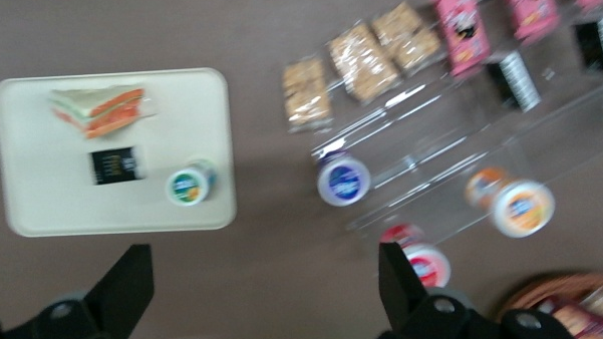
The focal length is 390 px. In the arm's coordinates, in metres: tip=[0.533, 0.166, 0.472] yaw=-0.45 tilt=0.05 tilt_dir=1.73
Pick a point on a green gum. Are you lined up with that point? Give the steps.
Green gum: at (190, 184)
Spot straight below the gripper: (297, 125)
Error right in the image ≈ -0.153 m
Error up in the image ≈ -0.076 m
Image right, in the arm's axes = (cos(yaw), sin(yaw)) = (cos(-0.45), sin(-0.45)) = (0.900, -0.435)
Image up, in the arm's axes = (-sin(yaw), cos(yaw)) = (0.435, 0.900)
Move = error right × image right + error up × image up = -0.153 × (0.900, -0.435) + (-0.076) × (0.435, 0.900) = (-0.171, -0.002) m
Target = tip + move = (0.533, 0.166) + (-0.171, -0.002) = (0.362, 0.164) m
Length of the move = √((-0.171)² + (-0.002)²) = 0.171 m
Lined up (within 0.02 m)? 0.171 ≥ 0.02, so no
